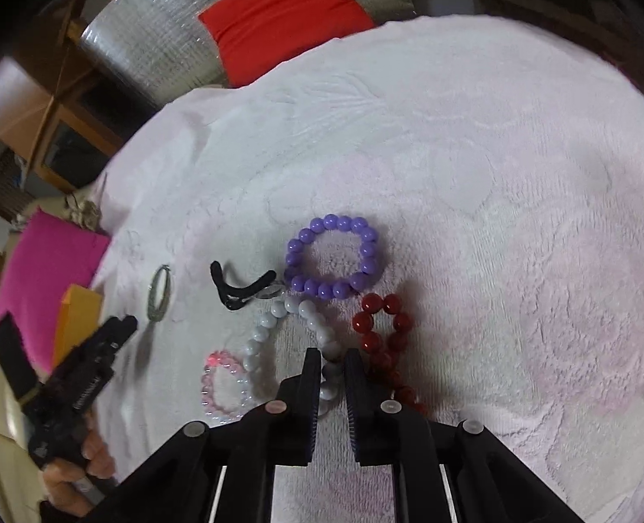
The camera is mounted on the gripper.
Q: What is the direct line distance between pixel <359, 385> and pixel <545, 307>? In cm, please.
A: 9.4
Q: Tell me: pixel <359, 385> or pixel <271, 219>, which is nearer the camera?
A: pixel <359, 385>
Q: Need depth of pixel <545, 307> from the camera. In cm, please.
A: 9.0
